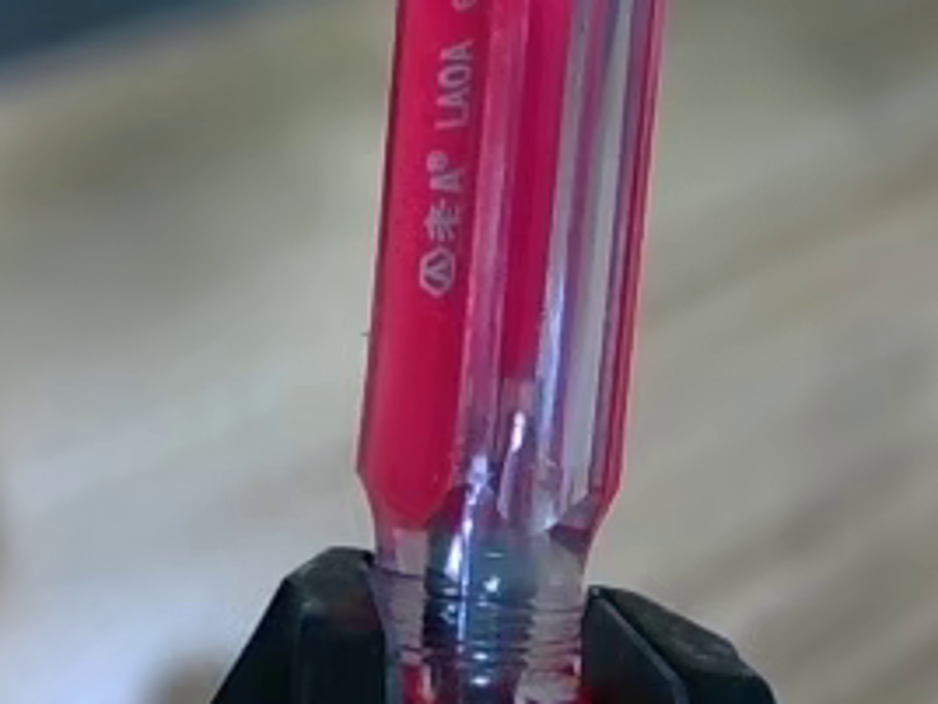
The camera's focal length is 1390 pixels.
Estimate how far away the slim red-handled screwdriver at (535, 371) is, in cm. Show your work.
Real size ≈ 2.2 cm
Edge pixels: (373, 357), (624, 379)
Size in the image = √((624 − 373)² + (379 − 357)²) = 252 px
Distance from the camera = focal length × real size / size in the image = 1390 × 2.2 / 252 = 12.1 cm
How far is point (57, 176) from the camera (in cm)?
33.0
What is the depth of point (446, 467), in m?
0.118
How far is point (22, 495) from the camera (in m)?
0.299
